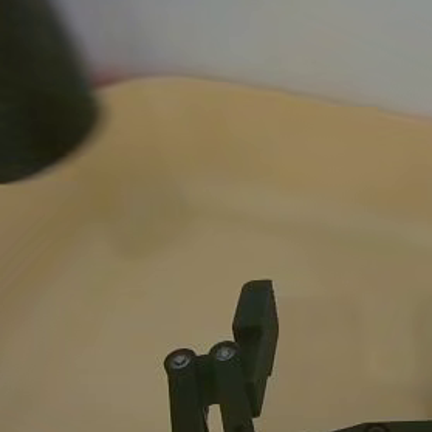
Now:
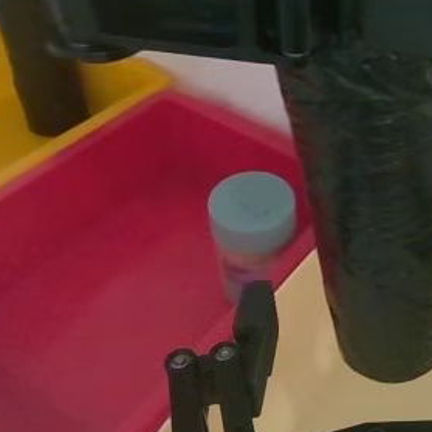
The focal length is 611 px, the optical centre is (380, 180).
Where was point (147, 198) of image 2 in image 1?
out of view
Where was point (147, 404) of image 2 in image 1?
out of view
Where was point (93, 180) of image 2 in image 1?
out of view
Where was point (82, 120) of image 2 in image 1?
out of view
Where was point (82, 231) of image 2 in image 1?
out of view
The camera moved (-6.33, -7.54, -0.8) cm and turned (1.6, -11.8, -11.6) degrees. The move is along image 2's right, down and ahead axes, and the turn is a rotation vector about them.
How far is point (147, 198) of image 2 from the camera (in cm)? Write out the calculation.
Same point in image 1: out of view, so can't triangulate
Depth by eye: about 44.6 cm
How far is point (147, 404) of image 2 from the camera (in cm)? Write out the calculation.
Same point in image 1: out of view, so can't triangulate
Depth by eye: about 26.6 cm
